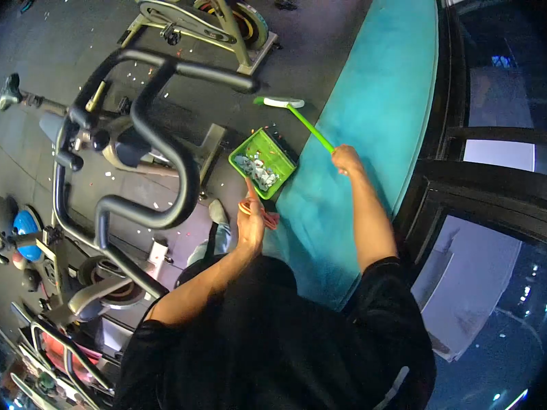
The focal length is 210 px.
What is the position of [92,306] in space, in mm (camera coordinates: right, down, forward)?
(-827, 476, 611)

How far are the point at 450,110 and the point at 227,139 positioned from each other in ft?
3.648

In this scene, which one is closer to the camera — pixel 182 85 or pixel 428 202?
pixel 428 202

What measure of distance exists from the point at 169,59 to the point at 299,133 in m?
1.094

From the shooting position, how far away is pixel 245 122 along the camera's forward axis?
119.9 centimetres

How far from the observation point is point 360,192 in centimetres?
43.7

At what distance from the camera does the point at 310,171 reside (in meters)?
1.048

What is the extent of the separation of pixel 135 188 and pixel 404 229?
4.744ft

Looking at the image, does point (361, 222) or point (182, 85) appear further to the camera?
point (182, 85)

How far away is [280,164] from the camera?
1218 mm

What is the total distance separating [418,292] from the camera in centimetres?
120.4

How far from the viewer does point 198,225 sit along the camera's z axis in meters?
1.305

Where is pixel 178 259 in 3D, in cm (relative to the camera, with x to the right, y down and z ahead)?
(-62.1, 35.9, 125.5)

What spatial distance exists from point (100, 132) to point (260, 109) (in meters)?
0.997

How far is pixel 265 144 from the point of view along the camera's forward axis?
1182 mm

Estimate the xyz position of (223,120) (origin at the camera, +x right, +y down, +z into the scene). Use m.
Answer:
(-0.297, -0.507, 1.170)

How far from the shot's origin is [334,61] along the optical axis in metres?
1.185

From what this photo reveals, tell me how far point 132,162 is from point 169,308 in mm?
555

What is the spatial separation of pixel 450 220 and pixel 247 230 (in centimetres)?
155.0

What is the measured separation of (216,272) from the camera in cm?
36.3
